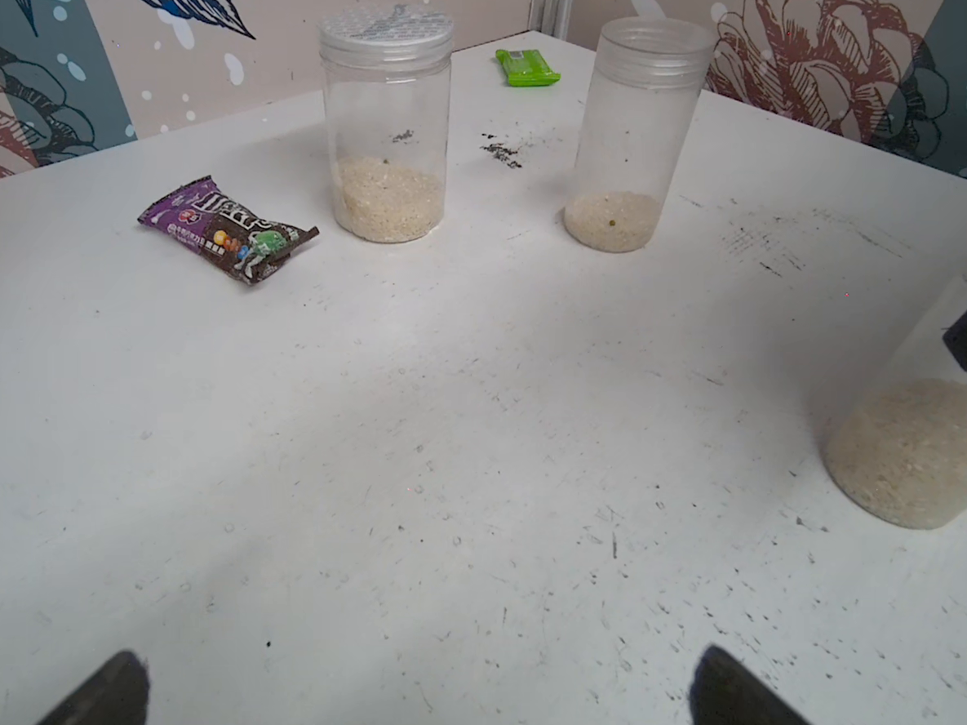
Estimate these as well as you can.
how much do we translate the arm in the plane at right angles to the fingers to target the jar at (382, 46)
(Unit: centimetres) 1.7 left and 9.5 up
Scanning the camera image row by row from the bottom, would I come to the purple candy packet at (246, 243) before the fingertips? no
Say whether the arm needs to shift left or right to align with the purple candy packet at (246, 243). left
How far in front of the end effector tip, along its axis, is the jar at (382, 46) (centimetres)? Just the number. 28.3
